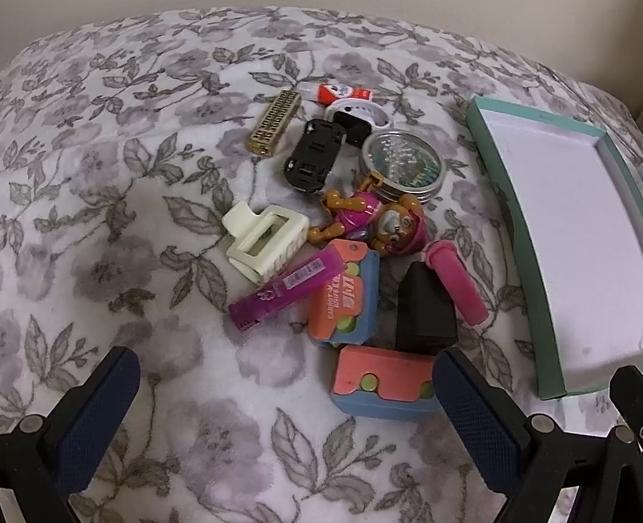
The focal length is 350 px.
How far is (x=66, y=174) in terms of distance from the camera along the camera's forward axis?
0.267m

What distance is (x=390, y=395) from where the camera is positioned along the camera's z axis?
0.615 ft

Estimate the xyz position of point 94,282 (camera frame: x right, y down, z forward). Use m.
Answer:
(-0.171, 0.017, 0.223)

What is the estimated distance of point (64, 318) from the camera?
0.207 meters

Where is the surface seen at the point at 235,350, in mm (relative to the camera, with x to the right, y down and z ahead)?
(-54, 57, 212)

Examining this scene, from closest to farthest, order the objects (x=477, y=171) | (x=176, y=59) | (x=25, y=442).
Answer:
(x=25, y=442)
(x=477, y=171)
(x=176, y=59)

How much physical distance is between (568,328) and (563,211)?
0.122m

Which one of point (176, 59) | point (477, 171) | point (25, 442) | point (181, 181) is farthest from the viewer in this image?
point (176, 59)

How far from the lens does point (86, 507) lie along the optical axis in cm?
14.7

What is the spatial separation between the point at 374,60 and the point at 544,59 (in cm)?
36.0

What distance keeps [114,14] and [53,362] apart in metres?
0.633

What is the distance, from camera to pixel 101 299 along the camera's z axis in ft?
0.713

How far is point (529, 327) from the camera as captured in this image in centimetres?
23.0

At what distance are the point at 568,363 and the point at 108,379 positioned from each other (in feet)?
0.965

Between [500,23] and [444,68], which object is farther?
[500,23]

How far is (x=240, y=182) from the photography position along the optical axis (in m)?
0.272

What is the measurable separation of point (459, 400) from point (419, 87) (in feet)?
1.164

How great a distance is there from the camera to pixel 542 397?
201 mm

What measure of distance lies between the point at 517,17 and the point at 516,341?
51.3 centimetres

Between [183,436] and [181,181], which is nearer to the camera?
[183,436]

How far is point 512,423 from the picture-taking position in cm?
7.2

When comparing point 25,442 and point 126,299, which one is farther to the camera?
point 126,299

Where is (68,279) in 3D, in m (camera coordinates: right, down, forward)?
(-0.198, 0.016, 0.221)
